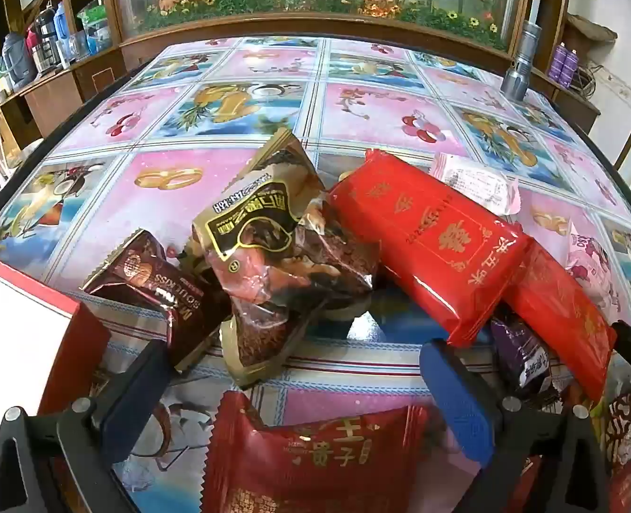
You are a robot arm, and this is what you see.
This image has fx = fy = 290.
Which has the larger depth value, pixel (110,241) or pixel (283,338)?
Pixel (110,241).
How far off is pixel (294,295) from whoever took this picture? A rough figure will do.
Approximately 9 centimeters.
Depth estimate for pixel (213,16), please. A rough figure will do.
Approximately 83 centimeters.
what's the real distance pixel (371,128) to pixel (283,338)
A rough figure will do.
Approximately 19 centimeters.
